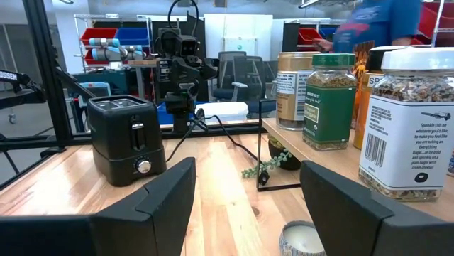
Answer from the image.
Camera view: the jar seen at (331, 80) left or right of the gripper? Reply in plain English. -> Right, that's it.
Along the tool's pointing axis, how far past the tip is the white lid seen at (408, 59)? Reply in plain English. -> 5.8 cm.
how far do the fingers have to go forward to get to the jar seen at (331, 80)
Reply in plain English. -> It's 14.9 cm.
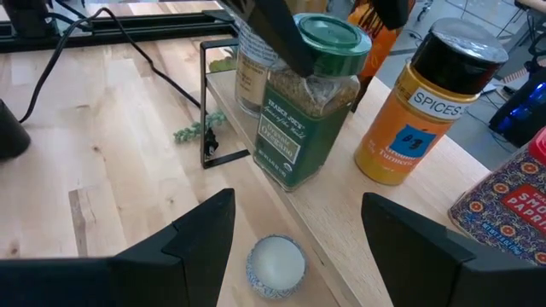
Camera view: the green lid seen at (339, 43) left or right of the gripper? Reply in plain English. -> Right, that's it.
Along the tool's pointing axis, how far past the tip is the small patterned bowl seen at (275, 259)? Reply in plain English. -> 13.1 cm.
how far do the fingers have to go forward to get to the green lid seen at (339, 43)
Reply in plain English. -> It's 4.6 cm.
